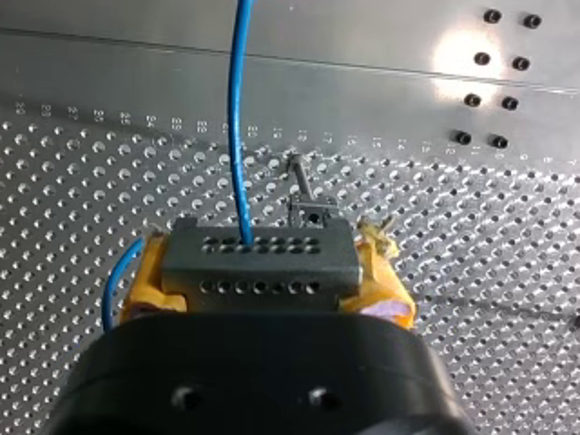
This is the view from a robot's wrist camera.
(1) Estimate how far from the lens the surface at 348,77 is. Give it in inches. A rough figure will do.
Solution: 17
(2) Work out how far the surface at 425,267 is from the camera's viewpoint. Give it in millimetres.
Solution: 489
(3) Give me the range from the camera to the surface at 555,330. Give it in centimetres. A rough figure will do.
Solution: 52
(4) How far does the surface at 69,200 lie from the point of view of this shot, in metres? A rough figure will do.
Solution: 0.45
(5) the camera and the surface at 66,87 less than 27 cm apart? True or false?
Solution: false
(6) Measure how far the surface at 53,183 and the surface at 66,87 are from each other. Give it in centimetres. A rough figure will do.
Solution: 8
